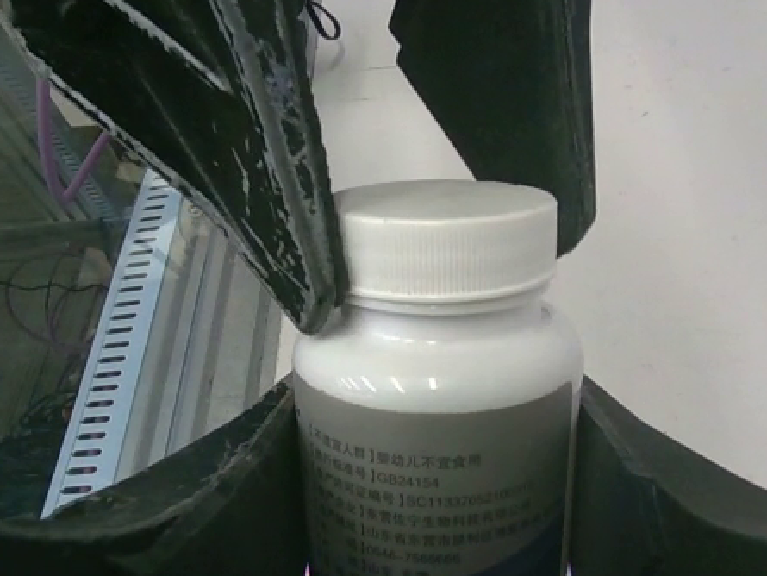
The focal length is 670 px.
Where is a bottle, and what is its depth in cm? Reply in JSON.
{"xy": [438, 385], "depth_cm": 9.6}
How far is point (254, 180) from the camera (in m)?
0.098
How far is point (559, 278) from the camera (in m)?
0.444
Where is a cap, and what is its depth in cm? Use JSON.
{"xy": [428, 242], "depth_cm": 9.4}
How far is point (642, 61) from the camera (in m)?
0.569
